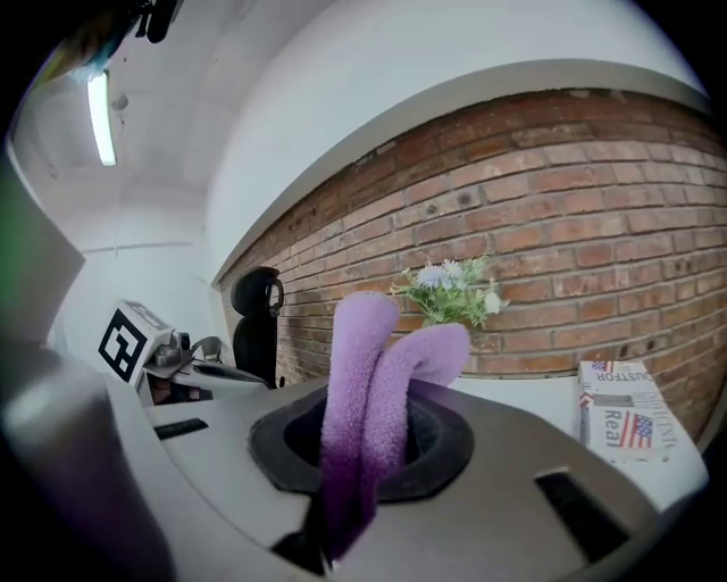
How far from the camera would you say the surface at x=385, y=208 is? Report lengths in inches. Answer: 18.8 in
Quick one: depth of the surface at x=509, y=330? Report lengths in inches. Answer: 12.9 in
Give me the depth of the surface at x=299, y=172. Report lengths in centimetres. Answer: 47.9 cm
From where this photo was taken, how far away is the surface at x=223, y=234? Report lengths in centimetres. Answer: 118.0 cm
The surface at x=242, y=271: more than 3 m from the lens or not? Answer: Nope
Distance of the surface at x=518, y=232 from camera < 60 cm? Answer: Yep
